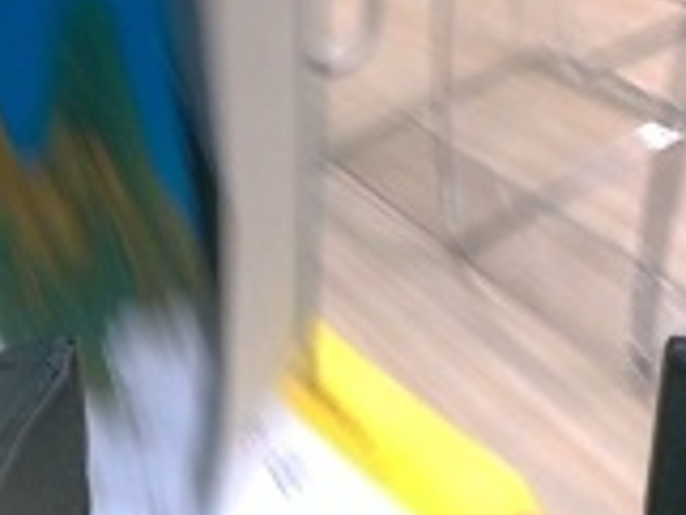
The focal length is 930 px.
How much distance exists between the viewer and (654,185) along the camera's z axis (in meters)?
0.338

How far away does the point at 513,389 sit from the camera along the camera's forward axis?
27.4cm

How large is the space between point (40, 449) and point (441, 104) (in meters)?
0.329

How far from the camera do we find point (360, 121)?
0.392 m

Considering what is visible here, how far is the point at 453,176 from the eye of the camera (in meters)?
0.356

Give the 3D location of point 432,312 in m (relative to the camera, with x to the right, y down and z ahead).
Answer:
(0.029, 0.018, 0.303)

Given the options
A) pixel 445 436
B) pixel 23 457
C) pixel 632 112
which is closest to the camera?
pixel 23 457

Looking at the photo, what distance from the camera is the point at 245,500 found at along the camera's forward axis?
0.160m

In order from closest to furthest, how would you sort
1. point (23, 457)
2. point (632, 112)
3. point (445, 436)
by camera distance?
point (23, 457), point (445, 436), point (632, 112)

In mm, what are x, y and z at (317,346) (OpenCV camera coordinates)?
(-5, 18, 186)

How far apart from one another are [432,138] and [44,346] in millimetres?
296

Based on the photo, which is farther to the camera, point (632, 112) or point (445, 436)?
point (632, 112)

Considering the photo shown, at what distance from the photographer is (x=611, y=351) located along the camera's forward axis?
0.923 ft

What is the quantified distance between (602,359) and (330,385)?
12.9cm

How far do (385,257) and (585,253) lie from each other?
0.067 m

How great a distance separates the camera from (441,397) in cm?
27.5

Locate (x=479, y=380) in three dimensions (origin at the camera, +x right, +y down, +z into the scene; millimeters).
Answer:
(41, 37, 279)

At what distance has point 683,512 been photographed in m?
0.095

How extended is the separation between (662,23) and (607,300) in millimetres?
178

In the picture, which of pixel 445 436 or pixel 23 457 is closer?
pixel 23 457

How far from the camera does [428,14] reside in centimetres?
45.4
